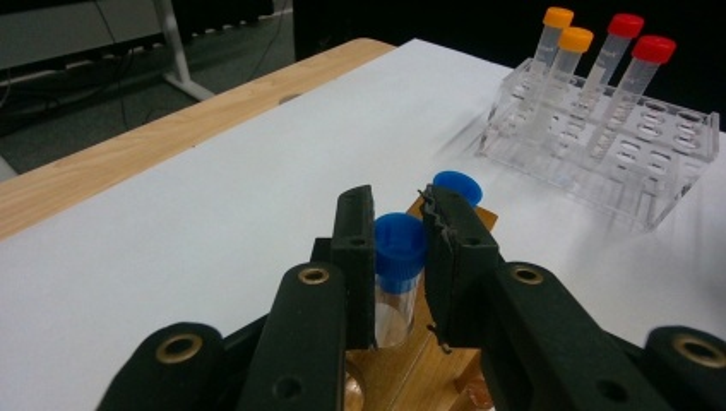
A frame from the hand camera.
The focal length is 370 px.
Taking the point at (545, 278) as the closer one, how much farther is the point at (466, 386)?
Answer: 101 millimetres.
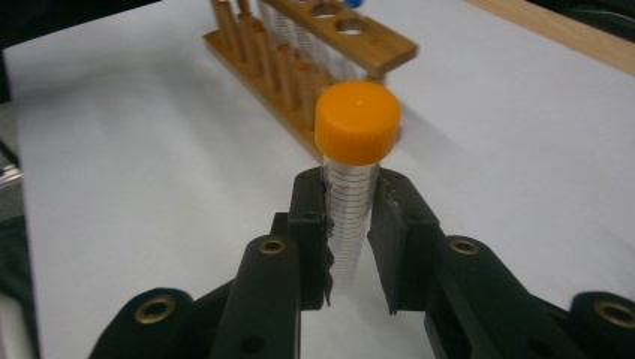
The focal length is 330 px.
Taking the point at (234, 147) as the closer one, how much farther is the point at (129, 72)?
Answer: 76 millimetres.
